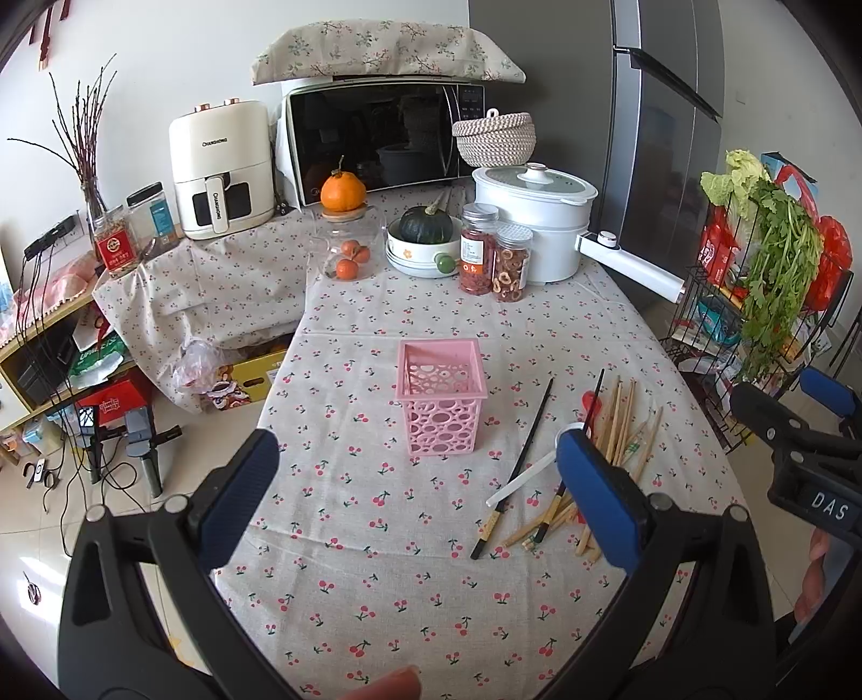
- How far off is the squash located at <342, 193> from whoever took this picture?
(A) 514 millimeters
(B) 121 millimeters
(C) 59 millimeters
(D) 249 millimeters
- A
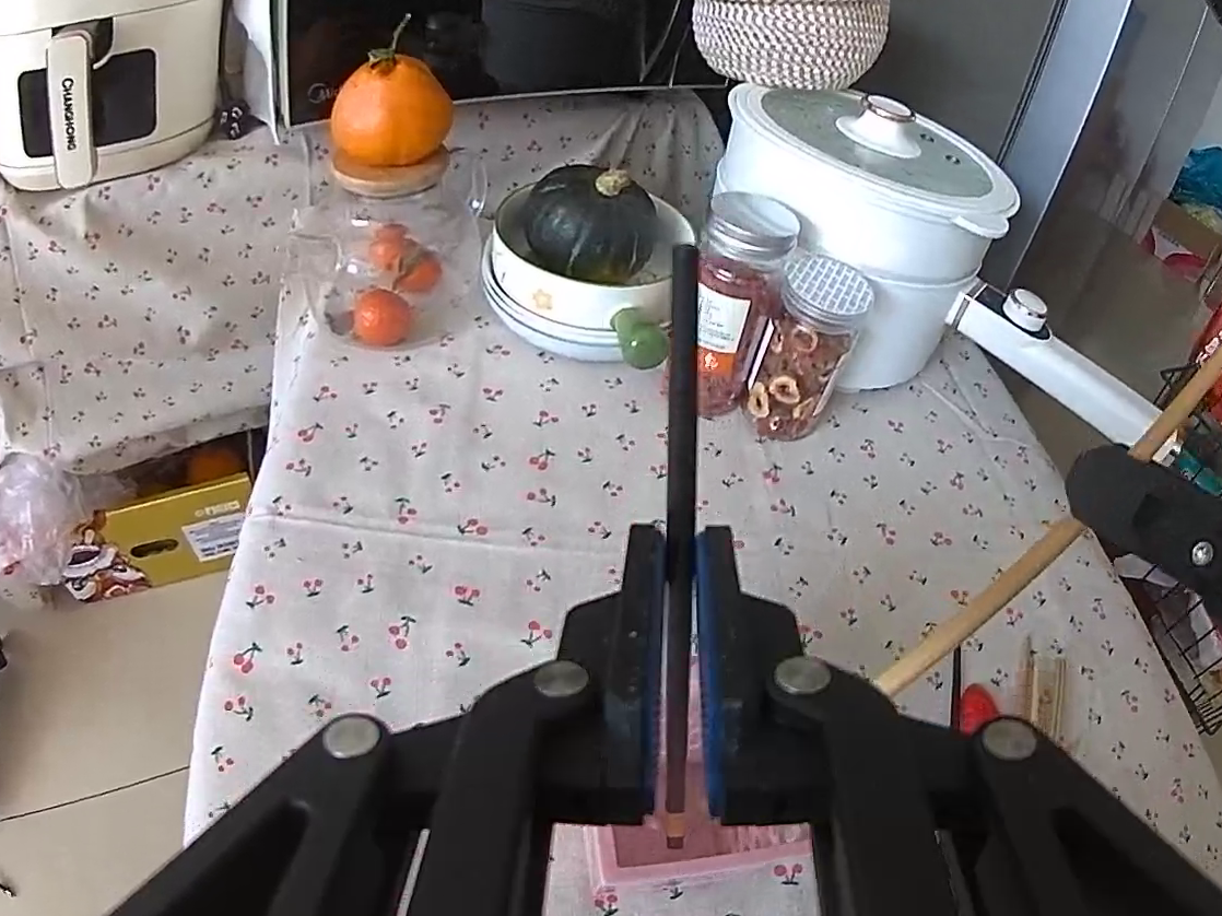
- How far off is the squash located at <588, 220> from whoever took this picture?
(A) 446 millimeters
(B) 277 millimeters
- A
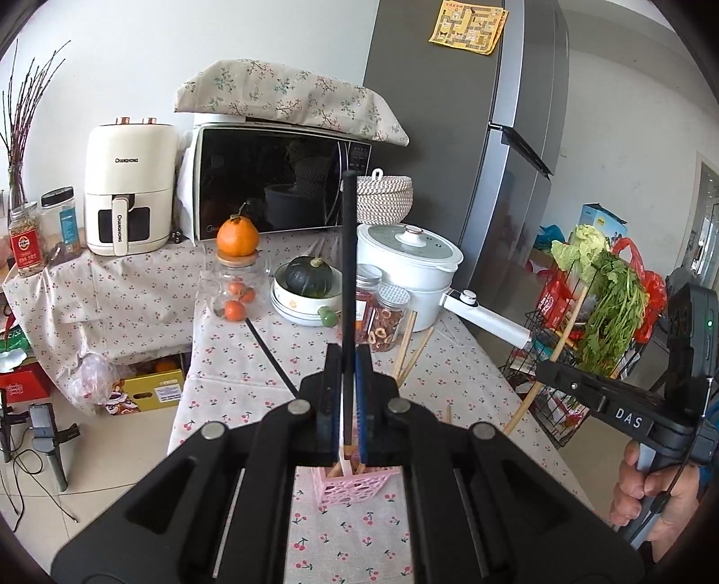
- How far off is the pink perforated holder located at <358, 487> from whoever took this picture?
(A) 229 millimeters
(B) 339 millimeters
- A
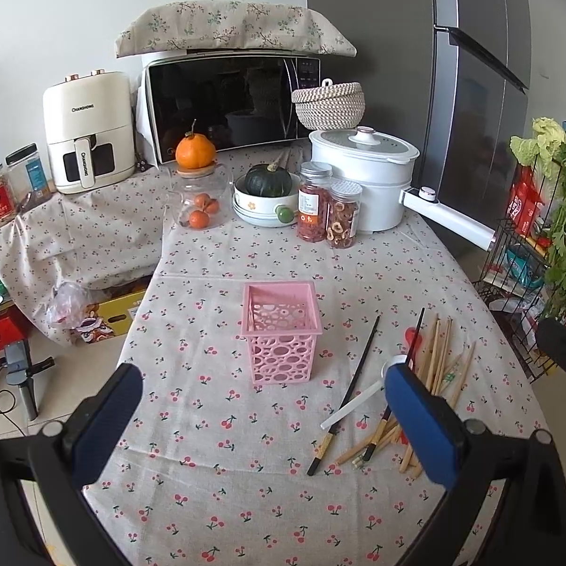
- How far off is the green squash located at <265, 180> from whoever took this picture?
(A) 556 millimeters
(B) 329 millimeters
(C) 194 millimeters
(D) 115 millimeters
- A
